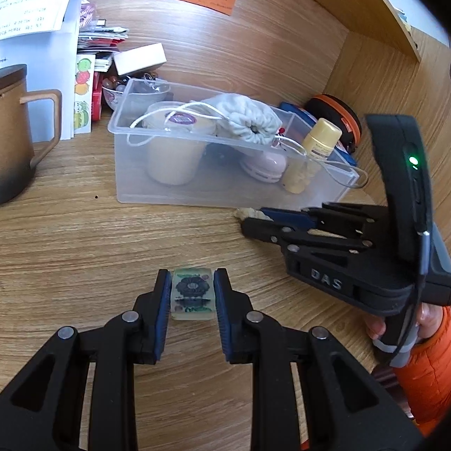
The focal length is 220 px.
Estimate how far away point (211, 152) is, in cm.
15.3
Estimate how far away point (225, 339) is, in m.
0.08
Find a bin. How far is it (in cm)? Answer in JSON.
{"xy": [194, 190], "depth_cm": 18.6}
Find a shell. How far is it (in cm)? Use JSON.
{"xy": [246, 213], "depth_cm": 20.0}
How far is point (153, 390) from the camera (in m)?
0.10
